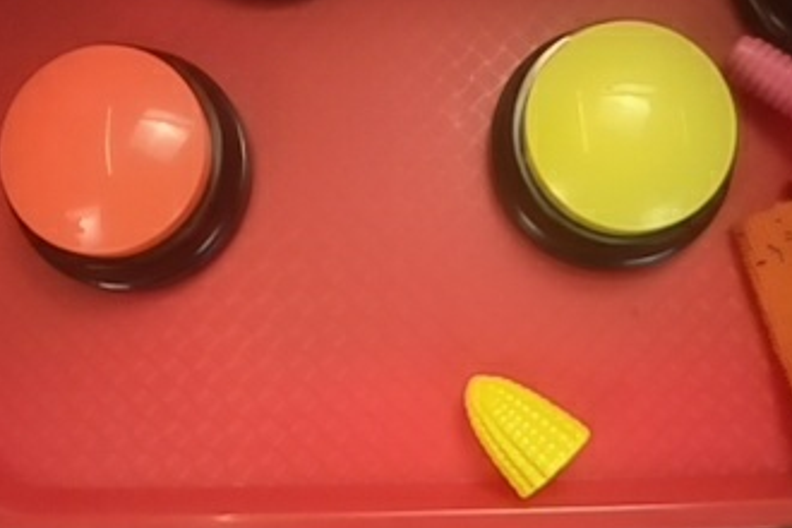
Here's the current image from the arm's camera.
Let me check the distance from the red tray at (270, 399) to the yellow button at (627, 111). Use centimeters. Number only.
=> 15.6
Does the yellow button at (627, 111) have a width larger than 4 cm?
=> yes
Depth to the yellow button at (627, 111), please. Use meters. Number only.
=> 0.254
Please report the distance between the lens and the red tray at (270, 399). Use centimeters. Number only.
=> 28.2
